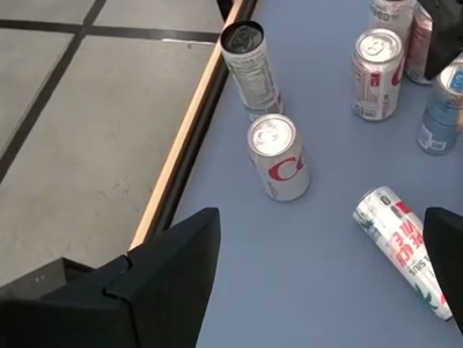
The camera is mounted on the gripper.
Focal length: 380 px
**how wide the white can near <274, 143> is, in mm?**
59mm

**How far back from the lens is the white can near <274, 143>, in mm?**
417mm

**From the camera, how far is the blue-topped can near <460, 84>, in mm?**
410mm

